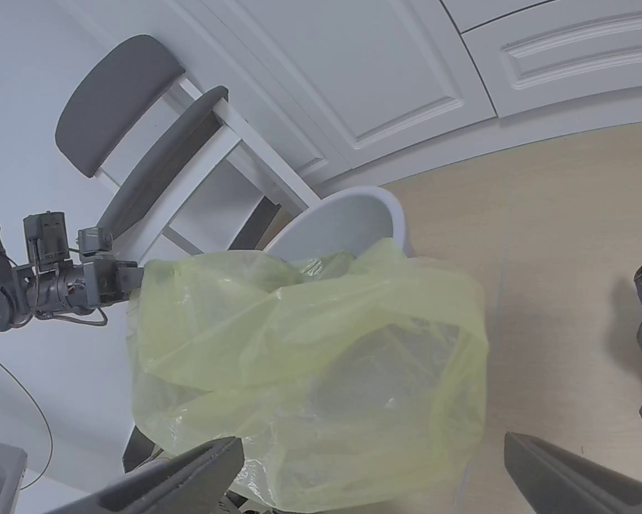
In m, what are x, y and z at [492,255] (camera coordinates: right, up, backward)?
(0.268, 0.008, -0.404)

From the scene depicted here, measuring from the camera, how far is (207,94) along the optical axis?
42.9 centimetres

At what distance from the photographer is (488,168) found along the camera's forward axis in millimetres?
542

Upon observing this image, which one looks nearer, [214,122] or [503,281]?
[503,281]

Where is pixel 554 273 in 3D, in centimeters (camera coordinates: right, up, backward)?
(31.2, -1.3, -30.9)

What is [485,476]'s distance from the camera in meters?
0.219

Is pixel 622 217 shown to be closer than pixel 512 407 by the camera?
No

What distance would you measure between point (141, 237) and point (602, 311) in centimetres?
68.1

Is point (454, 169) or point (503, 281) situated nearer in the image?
point (503, 281)

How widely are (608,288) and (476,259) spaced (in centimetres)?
20.5

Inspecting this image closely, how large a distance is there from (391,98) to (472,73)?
0.586 feet

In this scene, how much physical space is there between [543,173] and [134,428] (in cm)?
138.1

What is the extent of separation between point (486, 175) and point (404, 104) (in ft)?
0.757

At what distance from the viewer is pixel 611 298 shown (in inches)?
9.16

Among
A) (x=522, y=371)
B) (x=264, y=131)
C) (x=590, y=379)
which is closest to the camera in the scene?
(x=590, y=379)

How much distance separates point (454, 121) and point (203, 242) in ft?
3.098

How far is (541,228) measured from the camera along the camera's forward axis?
1.199 feet

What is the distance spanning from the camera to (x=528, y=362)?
26.8cm

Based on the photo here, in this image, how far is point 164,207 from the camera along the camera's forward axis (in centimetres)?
46.4

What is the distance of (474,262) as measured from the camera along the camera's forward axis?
422 millimetres

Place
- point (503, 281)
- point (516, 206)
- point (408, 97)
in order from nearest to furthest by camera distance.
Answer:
point (503, 281)
point (516, 206)
point (408, 97)

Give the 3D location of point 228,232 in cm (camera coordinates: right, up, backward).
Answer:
(-37.8, 10.2, -117.3)

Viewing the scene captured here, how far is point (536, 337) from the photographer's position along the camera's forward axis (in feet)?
0.914
